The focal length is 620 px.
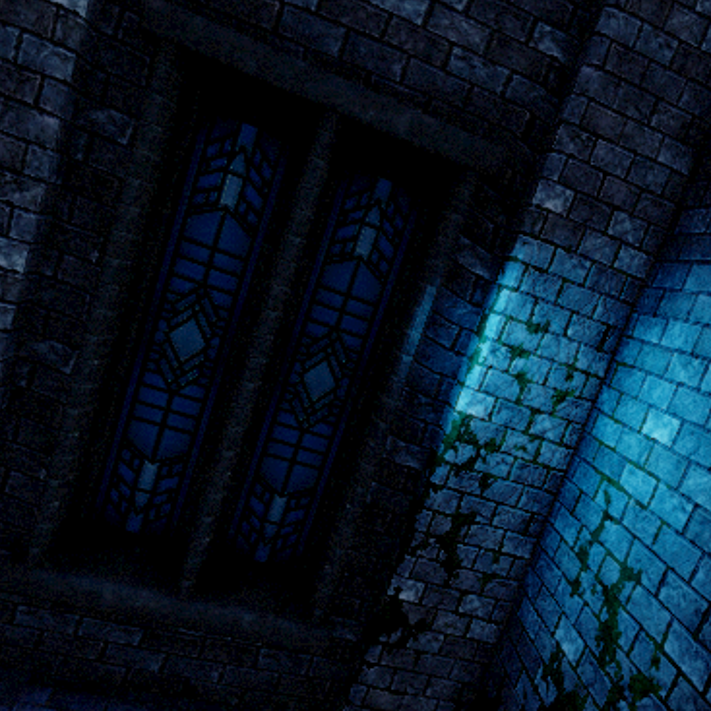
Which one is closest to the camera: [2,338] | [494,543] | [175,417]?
[2,338]

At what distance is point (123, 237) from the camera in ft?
13.6

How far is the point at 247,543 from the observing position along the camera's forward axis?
197 inches

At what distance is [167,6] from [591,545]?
4.27m

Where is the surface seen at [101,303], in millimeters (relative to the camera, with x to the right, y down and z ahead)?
(-1580, -311, 4184)

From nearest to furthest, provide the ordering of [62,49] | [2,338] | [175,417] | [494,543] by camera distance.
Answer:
1. [62,49]
2. [2,338]
3. [494,543]
4. [175,417]

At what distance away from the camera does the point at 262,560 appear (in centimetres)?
505

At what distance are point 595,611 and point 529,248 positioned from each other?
241 cm

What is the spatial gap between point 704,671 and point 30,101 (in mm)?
4692

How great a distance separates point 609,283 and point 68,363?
3.70m

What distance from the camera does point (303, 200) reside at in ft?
13.7

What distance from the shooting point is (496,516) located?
4.44 meters

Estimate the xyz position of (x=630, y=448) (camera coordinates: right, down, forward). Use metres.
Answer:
(1.85, 0.63, 3.92)

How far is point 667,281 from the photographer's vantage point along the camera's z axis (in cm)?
414

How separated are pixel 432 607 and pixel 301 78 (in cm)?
375

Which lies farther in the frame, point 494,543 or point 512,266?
point 494,543

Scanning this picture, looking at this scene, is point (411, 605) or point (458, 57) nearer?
point (458, 57)

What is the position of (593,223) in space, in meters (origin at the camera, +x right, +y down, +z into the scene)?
(1.64, -0.89, 4.14)

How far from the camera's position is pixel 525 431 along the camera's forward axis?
14.3 ft

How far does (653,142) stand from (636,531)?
2581 millimetres

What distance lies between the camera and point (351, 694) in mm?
4625

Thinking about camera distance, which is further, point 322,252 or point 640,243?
point 322,252

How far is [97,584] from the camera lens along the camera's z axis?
4478 mm
